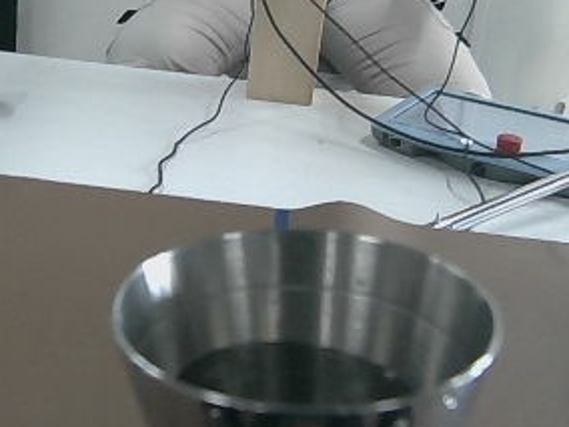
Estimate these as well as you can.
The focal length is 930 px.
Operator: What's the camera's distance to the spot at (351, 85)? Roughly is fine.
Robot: 1.58 m
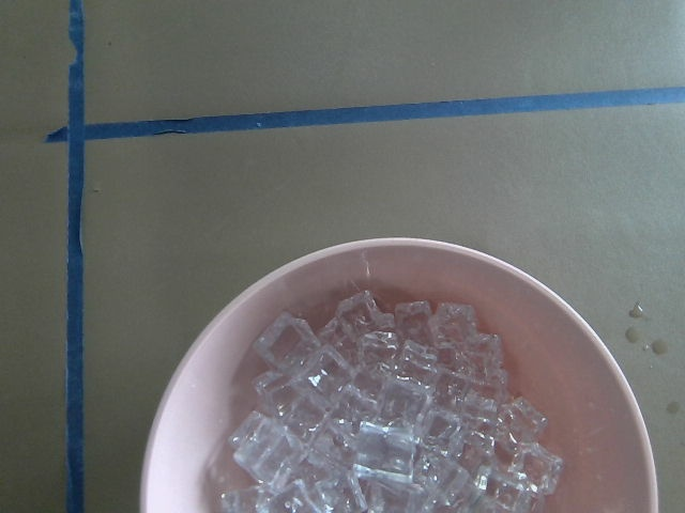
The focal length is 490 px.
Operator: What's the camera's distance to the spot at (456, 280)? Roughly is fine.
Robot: 0.23 m
